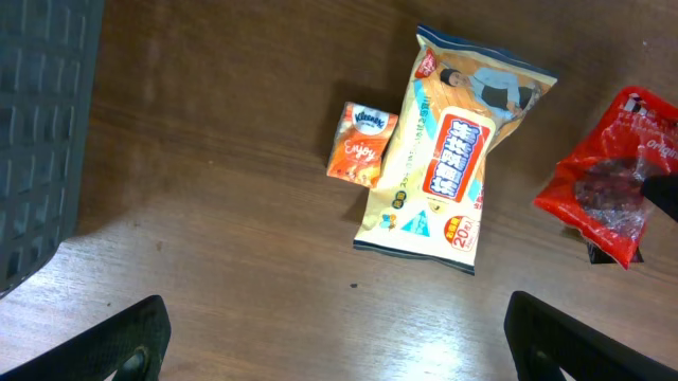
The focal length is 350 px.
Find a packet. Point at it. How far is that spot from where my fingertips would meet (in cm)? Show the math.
Where the fingertips would meet: at (337, 312), depth: about 9.5 cm
Packet: at (477, 89), depth: about 32.2 cm
Ahead = object depth - fingertip depth = 32.2 - 9.5 = 22.7 cm
Right of the fingertips: about 12.9 cm
Down from the fingertips: about -13.0 cm
Total distance = sqrt(ahead^2 + right^2 + down^2) = sqrt(22.7^2 + 12.9^2 + (-13.0)^2) = 29.2 cm
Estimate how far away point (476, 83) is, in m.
0.321
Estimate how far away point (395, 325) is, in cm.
40.7
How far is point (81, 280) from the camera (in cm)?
36.9
